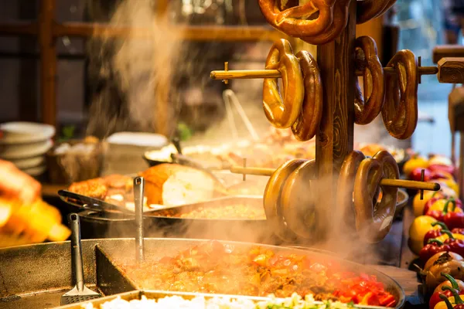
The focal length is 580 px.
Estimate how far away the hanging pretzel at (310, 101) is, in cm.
206.6
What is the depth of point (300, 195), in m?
2.195
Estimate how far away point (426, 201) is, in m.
3.836
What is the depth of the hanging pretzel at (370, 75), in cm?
208.8
